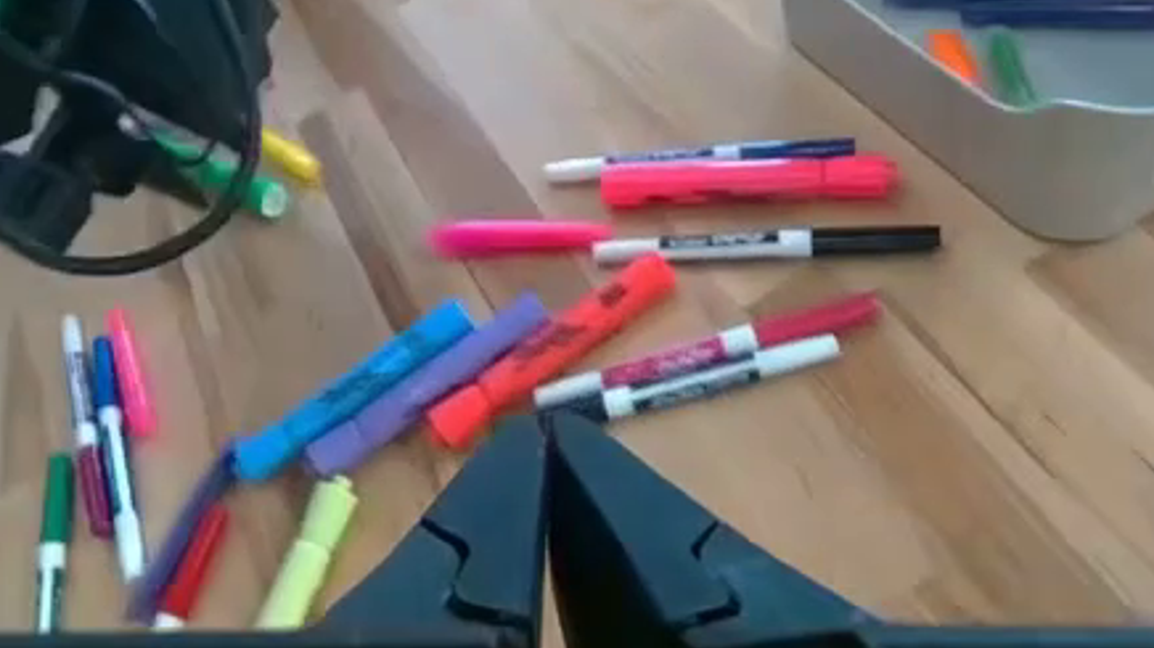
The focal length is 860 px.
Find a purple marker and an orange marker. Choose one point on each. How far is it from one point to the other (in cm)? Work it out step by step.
Purple marker: at (456, 366), depth ≈ 36.2 cm
Orange marker: at (644, 284), depth ≈ 35.2 cm
Gap in the image plane ≈ 8.4 cm
Depth gap = 36.2 - 35.2 = 1.0 cm
Distance = sqrt(gap in the image plane^2 + depth gap^2) = sqrt(8.4^2 + 1.0^2) = 8.5 cm
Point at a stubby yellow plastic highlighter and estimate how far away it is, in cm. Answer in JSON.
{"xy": [332, 506], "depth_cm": 34.5}
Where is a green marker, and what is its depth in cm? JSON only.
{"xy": [62, 472], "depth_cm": 40.8}
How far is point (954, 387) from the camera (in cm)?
30.5
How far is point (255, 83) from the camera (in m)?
0.33
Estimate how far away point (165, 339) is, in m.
0.44
